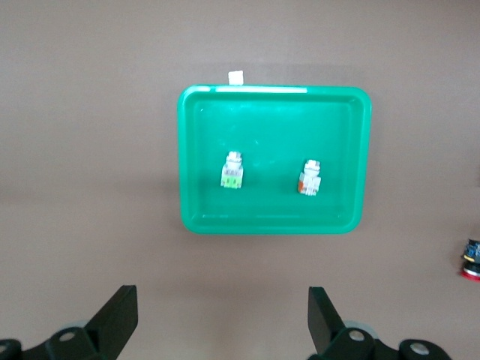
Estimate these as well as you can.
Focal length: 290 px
Relative to the camera, the green tray sits at a depth of 528 millimeters.
In reality, the green tray is 329 millimeters wide.
